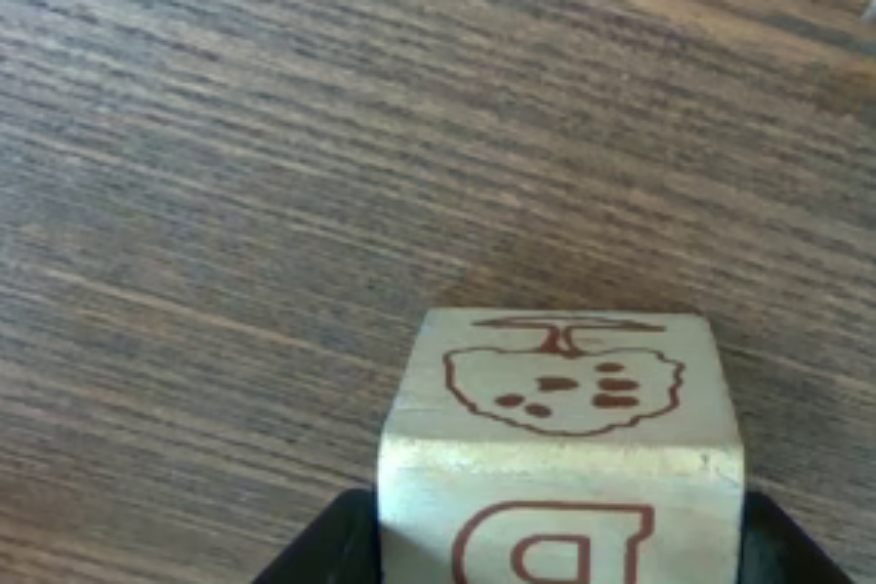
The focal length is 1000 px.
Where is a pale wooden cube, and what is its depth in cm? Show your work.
Location: (560, 450)
Opposite edges: (382, 519), (739, 519)
Span in pixels = 739 − 382 = 357 px
Real span ≈ 3.0 cm
Distance = focal length × real span ÷ span in pixels = 1000 × 3.0 ÷ 357 = 8.4 cm
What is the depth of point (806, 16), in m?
0.100
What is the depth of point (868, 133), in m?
0.103
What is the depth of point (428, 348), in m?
0.099
